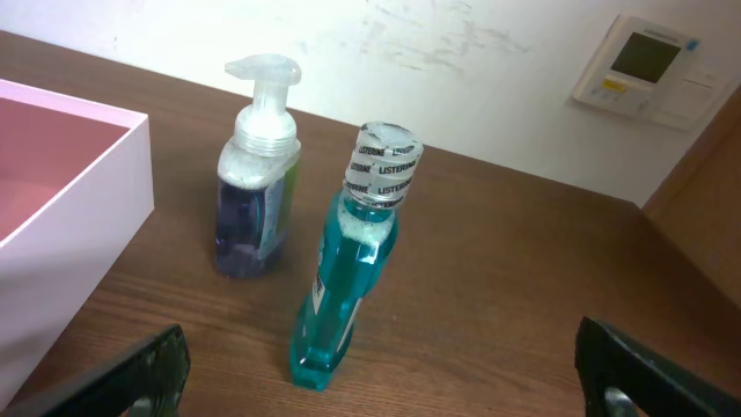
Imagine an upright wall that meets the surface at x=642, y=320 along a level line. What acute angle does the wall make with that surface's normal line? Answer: 0 deg
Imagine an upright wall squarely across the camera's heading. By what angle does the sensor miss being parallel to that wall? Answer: 34 deg
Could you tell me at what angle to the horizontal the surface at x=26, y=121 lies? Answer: 87 deg
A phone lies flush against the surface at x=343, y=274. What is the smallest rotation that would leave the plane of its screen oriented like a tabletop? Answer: 84 deg
